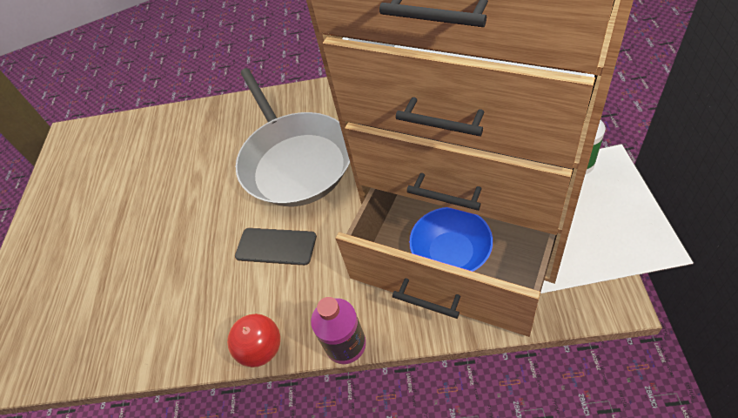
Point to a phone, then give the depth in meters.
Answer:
(276, 246), 0.974 meters

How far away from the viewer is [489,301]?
76.1 centimetres

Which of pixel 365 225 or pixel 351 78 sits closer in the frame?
pixel 351 78

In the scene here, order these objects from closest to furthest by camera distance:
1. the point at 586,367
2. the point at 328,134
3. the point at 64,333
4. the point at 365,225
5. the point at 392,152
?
1. the point at 392,152
2. the point at 365,225
3. the point at 64,333
4. the point at 328,134
5. the point at 586,367

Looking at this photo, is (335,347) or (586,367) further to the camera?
(586,367)

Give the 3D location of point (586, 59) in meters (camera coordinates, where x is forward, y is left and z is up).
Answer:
(0.500, -0.205, 0.141)

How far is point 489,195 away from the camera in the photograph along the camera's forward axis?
72.4 centimetres

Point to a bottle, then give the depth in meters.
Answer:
(338, 330), 0.752 meters

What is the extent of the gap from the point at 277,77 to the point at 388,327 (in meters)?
1.86

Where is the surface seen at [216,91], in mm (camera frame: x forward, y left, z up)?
(2483, 718, 554)

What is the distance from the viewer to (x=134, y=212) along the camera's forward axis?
1089 millimetres

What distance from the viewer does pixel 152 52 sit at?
9.025 feet

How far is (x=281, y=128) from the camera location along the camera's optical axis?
1133mm

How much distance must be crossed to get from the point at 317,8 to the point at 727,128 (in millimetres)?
989

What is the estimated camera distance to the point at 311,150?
1113 millimetres

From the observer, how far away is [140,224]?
42.05 inches

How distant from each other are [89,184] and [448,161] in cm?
85.2

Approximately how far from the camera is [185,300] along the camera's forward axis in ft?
3.10

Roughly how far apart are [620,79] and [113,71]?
239.5 cm
